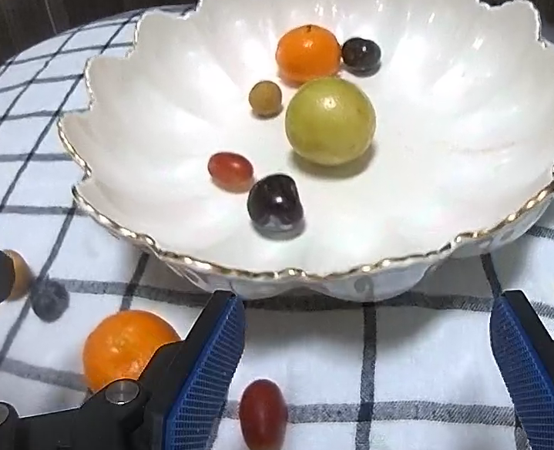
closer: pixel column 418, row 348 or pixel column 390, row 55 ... pixel column 418, row 348
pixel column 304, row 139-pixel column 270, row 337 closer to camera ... pixel column 270, row 337
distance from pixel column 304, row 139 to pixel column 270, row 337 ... 10 centimeters
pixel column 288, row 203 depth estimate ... 22 centimeters
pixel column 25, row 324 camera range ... 22 centimeters
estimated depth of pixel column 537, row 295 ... 19 centimeters
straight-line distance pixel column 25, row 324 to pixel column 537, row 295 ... 25 centimeters
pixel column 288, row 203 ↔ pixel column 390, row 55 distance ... 17 centimeters
